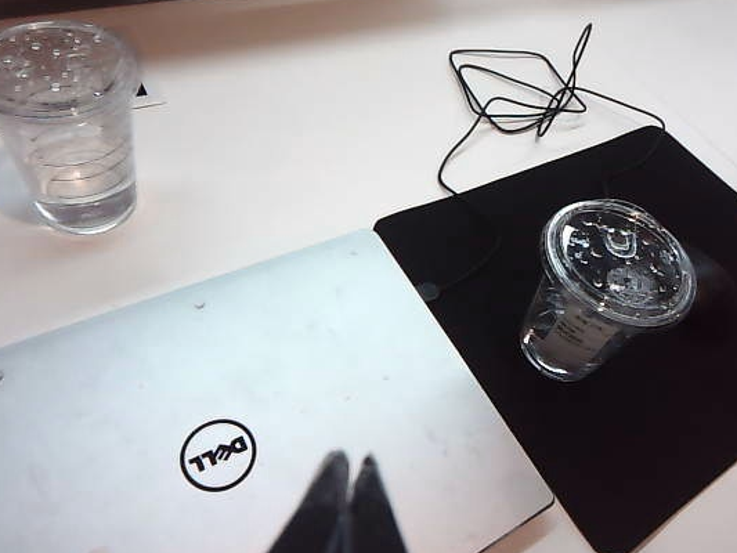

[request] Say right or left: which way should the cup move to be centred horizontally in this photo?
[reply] left
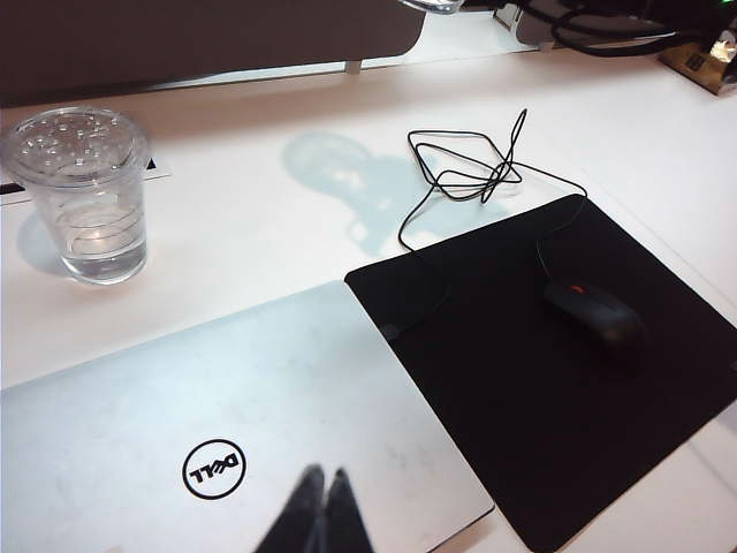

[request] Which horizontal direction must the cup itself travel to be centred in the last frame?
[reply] right
